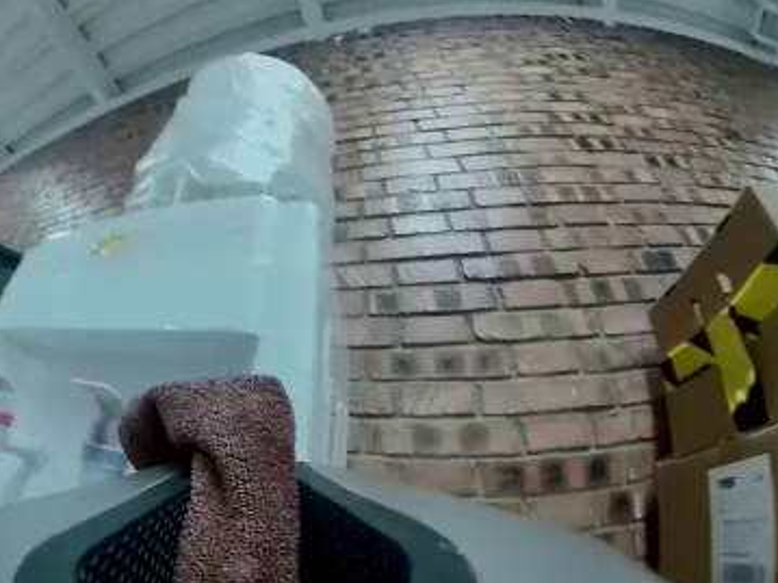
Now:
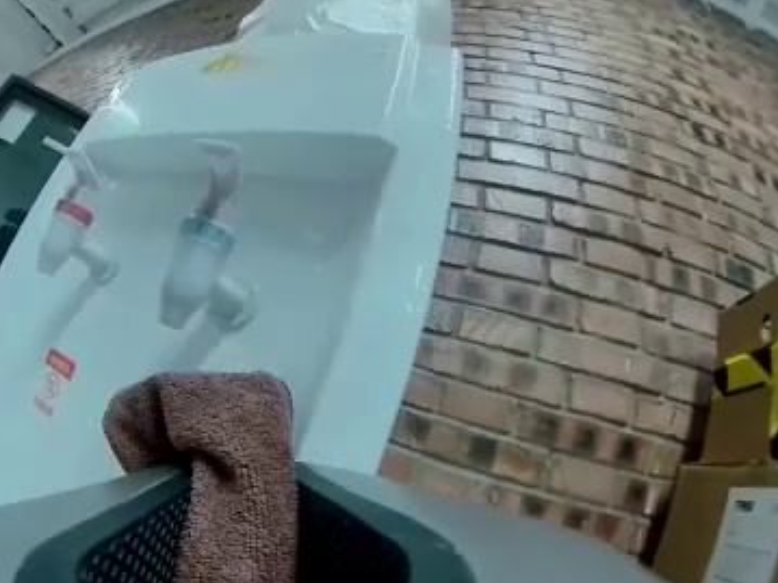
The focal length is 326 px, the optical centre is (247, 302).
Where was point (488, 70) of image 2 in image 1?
[378, 148]
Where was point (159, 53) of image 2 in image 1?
[80, 176]
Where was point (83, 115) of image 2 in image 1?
[13, 256]
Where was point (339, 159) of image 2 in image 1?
[215, 348]
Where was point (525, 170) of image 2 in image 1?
[429, 237]
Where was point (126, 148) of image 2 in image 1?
[36, 336]
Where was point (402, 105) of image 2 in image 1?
[263, 286]
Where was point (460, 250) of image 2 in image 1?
[385, 330]
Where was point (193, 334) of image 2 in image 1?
hidden
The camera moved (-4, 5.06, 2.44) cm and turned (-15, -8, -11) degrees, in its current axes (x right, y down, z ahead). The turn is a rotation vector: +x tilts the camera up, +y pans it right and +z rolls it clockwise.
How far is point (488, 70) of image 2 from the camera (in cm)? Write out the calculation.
In image 1: (378, 148)
Lens distortion: too large to triangulate
Depth ≈ 57.7 cm
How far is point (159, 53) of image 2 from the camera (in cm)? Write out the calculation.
In image 1: (80, 176)
Lens distortion: too large to triangulate
Depth ≈ 126.5 cm
